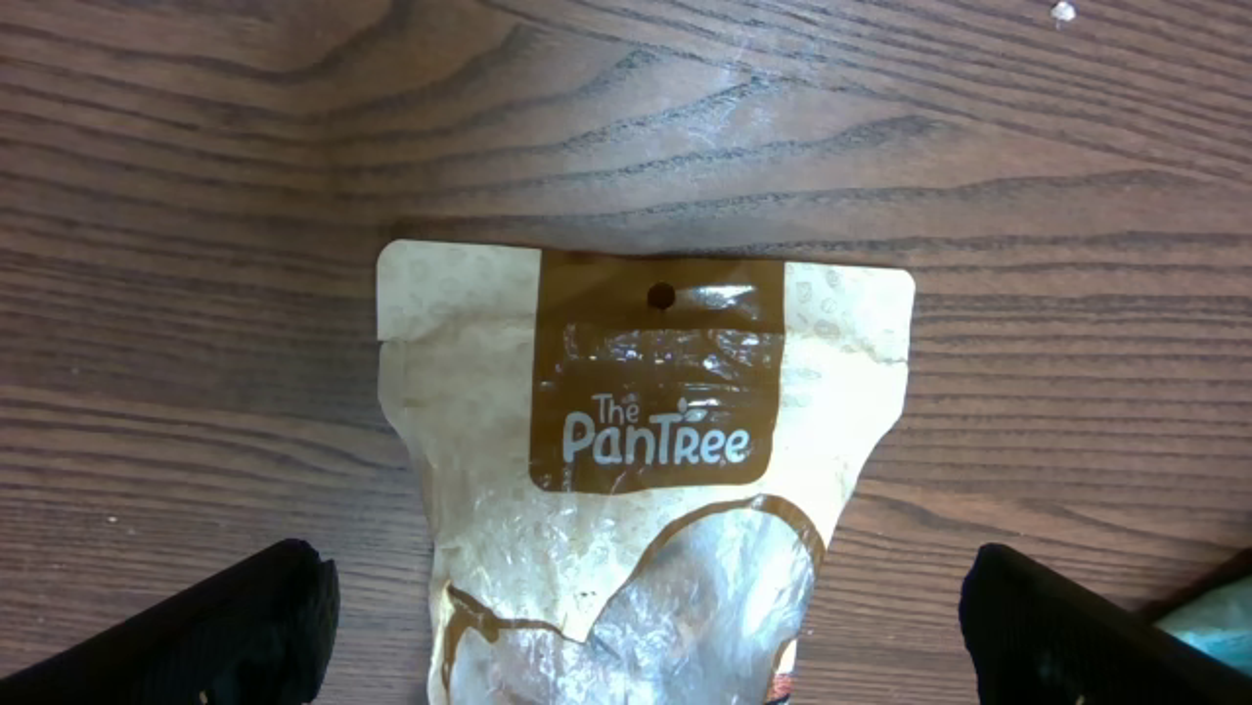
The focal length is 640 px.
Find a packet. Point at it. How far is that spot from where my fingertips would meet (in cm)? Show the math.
Where the fingertips would meet: at (622, 578), depth ≈ 9.5 cm
Packet: at (640, 404), depth ≈ 17.3 cm
Forward = object depth − fingertip depth = 17.3 − 9.5 = 7.8 cm
Right of the fingertips ≈ 0.4 cm
Down from the fingertips ≈ -2.0 cm
Total distance = √(forward² + right² + down²) = √(7.8² + 0.4² + (-2.0)²) = 8.1 cm
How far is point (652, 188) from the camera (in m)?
0.182
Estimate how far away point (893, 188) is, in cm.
19.0
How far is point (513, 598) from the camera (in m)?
0.185
